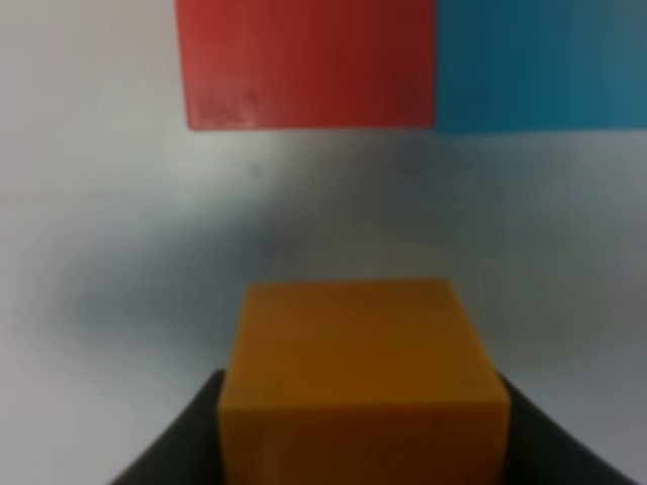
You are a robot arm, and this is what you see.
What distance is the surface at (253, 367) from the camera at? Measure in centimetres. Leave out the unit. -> 9.6
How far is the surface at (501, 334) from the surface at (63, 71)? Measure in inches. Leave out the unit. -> 4.7
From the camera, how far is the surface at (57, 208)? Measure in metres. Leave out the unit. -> 0.145
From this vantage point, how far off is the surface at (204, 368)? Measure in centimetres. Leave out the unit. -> 15.4
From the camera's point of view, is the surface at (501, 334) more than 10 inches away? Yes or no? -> no
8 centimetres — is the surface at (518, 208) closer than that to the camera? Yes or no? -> no
